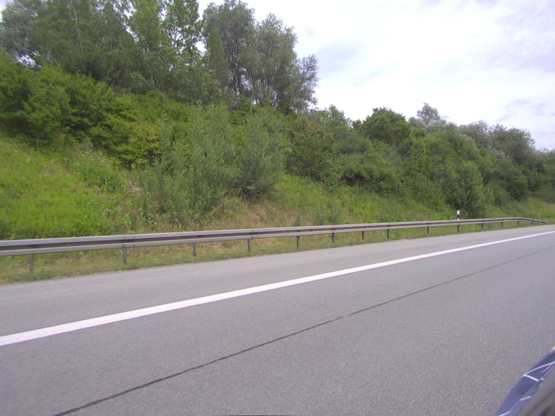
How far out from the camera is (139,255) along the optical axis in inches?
436

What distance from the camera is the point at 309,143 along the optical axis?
23902mm

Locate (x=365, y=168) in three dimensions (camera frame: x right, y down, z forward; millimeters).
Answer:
(6581, -2879, 26431)

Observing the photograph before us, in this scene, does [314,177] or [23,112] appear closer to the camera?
[23,112]

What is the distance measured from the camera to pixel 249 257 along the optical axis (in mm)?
9745

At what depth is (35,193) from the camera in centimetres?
1182

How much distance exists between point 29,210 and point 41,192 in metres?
1.55

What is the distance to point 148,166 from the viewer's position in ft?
54.0

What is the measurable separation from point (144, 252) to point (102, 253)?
133 cm

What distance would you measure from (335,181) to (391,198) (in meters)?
6.08

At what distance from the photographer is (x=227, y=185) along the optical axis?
16.1 m

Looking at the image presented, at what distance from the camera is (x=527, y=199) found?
2042 inches

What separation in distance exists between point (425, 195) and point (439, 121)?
22.0 metres

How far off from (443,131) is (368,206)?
24385 mm

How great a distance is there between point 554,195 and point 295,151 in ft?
189

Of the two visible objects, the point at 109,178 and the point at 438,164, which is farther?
the point at 438,164

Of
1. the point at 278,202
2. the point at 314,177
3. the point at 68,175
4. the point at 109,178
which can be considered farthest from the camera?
the point at 314,177

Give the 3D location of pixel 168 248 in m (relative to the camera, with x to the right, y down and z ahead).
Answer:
(-3.91, 1.38, 12.15)

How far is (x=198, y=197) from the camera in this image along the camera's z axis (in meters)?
15.4

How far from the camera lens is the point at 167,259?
9040mm

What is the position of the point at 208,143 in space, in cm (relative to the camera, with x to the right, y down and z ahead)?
(-324, -291, 1584)

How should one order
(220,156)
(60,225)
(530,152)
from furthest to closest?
(530,152), (220,156), (60,225)
